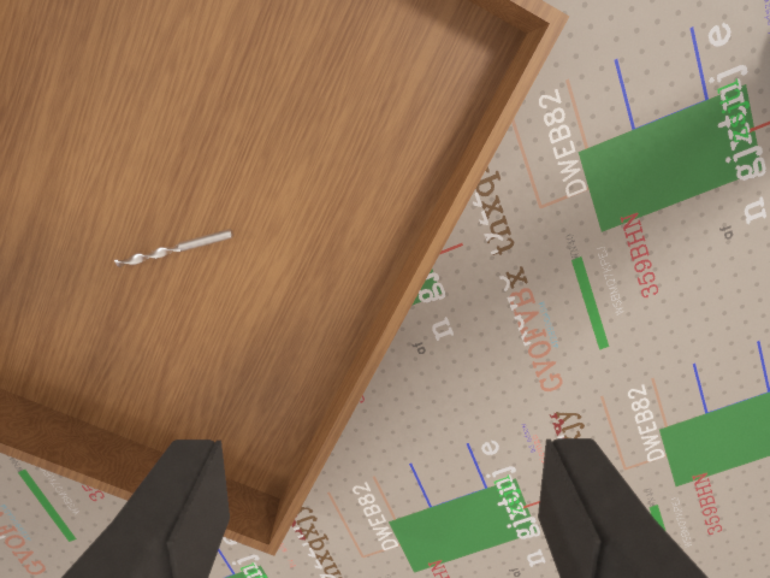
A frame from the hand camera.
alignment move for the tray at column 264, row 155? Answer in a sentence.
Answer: Move 6.1 cm to the left and 4.3 cm up.
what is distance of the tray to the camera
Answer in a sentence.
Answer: It's 28.6 cm away.
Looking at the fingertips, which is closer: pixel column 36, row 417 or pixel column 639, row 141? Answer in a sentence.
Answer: Pixel column 639, row 141 is closer.
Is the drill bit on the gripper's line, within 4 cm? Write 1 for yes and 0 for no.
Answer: 0
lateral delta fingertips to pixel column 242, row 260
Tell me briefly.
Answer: Roughly 7.6 cm to the left for pixel column 242, row 260.
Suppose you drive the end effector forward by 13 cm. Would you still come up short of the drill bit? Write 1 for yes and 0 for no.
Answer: 1
